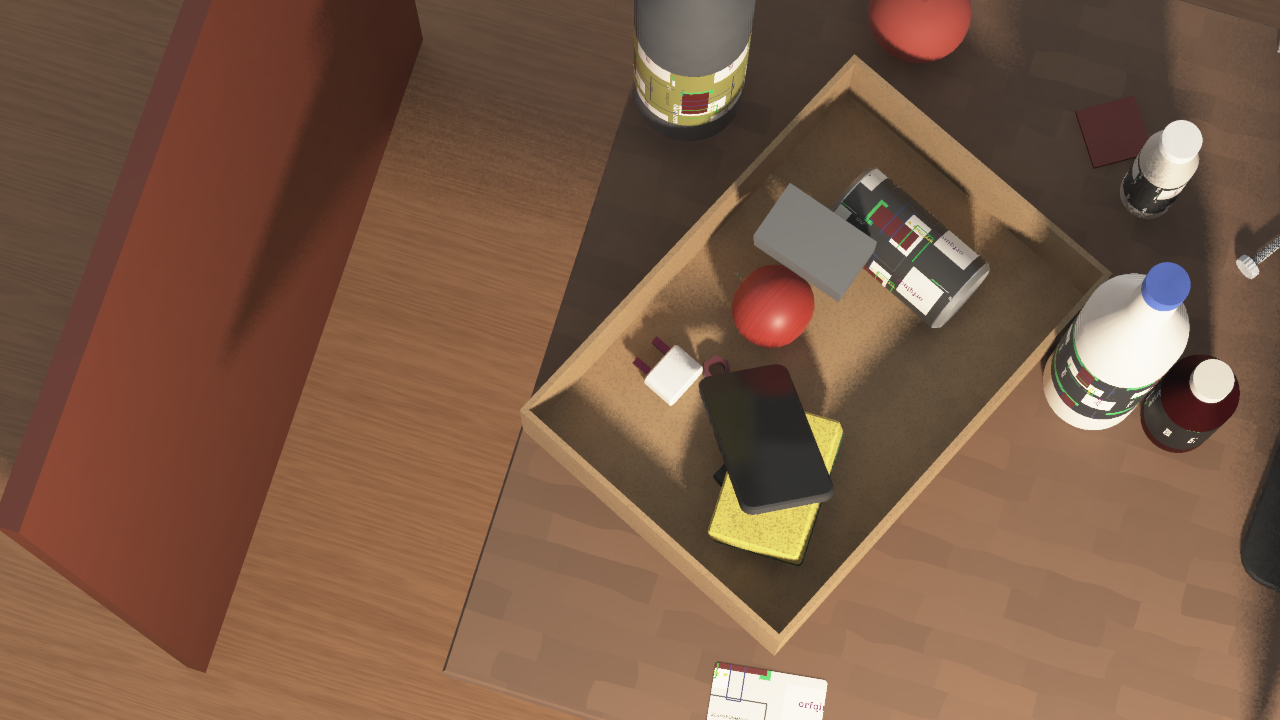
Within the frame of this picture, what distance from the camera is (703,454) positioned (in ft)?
6.785

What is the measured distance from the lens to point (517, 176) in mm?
2839

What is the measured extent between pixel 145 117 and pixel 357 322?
869 mm

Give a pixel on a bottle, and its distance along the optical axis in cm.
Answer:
[1161, 170], 201.4 cm

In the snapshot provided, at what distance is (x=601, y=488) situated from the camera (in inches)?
79.13

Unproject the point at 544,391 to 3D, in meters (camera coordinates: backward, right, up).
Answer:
(-2.005, -0.072, -0.024)

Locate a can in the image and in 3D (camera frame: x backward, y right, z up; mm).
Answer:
[911,248], at (-2039, 207, 85)

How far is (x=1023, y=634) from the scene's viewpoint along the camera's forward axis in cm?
204.1

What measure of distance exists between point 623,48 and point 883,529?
1009mm

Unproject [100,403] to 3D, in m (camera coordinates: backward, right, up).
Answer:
(-1.992, -0.401, -0.032)

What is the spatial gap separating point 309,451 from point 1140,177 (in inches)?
41.31

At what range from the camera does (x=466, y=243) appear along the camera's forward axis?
282.2cm

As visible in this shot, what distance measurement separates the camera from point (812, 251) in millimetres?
1993

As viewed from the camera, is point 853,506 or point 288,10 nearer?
point 853,506

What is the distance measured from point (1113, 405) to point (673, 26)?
43.5cm

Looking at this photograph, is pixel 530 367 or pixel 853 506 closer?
pixel 853 506

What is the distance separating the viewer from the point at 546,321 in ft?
9.196

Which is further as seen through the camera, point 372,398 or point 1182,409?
point 372,398

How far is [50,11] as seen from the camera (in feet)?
9.441
